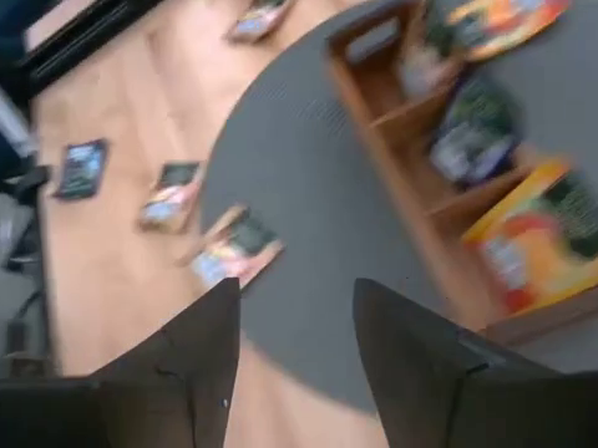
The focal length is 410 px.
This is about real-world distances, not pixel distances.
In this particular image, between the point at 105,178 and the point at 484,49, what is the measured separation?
1.278 ft

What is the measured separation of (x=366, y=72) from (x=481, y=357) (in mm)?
318

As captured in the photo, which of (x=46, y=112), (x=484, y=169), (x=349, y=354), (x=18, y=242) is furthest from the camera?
(x=18, y=242)

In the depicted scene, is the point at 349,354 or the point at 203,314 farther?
the point at 349,354

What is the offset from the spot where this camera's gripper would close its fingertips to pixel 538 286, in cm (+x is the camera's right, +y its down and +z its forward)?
(13.1, 1.6, 12.4)

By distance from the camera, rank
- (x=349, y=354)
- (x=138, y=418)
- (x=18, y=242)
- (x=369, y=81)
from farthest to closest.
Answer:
(x=18, y=242)
(x=369, y=81)
(x=349, y=354)
(x=138, y=418)

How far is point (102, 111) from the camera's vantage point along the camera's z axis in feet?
1.594

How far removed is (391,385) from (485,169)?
210 mm

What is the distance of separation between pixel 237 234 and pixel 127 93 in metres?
0.272

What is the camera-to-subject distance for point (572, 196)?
21.9 centimetres

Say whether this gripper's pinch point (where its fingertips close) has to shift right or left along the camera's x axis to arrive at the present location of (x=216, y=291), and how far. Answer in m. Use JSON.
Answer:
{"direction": "left", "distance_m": 0.020}

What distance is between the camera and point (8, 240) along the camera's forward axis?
155.8cm

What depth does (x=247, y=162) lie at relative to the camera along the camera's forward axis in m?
0.375

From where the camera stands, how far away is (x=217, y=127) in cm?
40.8

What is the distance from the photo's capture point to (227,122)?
0.404m

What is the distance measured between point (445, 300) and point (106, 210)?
34.1 cm

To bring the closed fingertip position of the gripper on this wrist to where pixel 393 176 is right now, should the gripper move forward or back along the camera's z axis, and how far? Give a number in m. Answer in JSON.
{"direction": "forward", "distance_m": 0.162}

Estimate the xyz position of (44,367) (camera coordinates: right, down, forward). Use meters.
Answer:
(-0.230, 0.130, 0.342)

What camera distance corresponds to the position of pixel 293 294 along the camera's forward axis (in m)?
0.311

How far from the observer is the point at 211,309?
81mm

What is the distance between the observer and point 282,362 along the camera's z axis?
294 millimetres

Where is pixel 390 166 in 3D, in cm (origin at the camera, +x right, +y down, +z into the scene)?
(6.0, -3.8, 27.5)

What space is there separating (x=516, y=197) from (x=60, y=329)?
0.403m

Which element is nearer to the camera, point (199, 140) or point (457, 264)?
point (457, 264)

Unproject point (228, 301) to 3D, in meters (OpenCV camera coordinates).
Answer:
(-0.015, 0.017, 0.086)

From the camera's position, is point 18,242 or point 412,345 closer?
point 412,345

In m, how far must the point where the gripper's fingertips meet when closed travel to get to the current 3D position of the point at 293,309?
0.202
